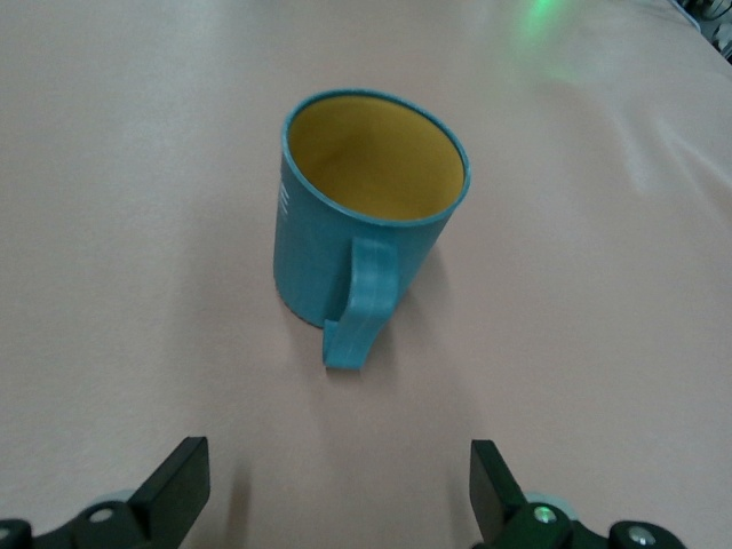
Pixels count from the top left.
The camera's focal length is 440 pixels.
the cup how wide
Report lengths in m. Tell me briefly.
About 0.069 metres.
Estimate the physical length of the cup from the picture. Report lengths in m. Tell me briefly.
It's 0.116 metres long.
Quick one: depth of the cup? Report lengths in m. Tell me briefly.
Maybe 0.235 metres.
